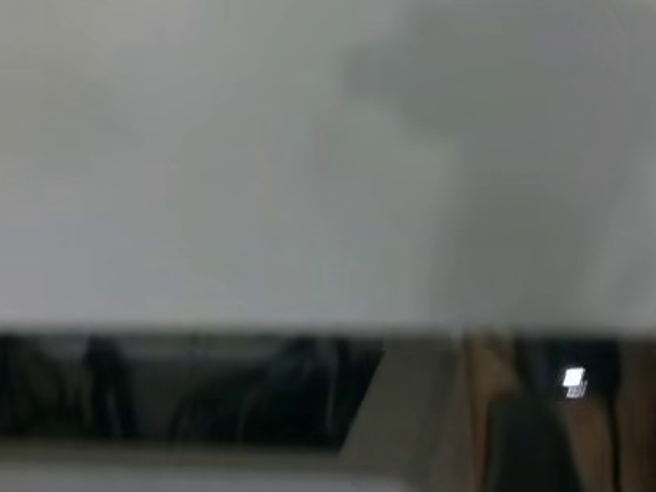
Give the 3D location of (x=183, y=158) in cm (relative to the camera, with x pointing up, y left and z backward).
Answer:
(4.3, 7.1, -48.5)

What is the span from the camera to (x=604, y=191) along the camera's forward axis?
1.428 feet

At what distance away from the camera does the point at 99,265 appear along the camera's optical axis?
518mm

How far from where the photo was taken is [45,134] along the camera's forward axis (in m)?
0.501

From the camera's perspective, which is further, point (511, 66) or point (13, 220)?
point (13, 220)

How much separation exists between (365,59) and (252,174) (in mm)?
81

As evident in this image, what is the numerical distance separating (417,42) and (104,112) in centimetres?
16.2

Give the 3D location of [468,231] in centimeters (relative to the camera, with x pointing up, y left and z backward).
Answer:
(0.7, -6.7, -45.8)

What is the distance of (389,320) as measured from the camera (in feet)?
1.589

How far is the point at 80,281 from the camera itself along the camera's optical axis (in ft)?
1.720

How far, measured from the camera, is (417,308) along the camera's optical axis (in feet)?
1.568

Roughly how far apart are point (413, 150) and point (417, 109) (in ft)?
0.064

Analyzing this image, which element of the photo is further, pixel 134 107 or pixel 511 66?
pixel 134 107

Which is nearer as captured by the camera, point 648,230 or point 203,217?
point 648,230

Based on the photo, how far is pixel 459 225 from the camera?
0.458 metres

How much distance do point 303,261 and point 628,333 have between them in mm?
160

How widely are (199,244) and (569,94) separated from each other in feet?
0.647

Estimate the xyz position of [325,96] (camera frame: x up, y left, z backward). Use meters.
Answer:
(0.070, 0.001, -0.455)

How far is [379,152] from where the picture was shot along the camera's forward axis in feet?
1.499

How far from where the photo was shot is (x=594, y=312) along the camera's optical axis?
455mm

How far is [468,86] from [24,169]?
9.21 inches
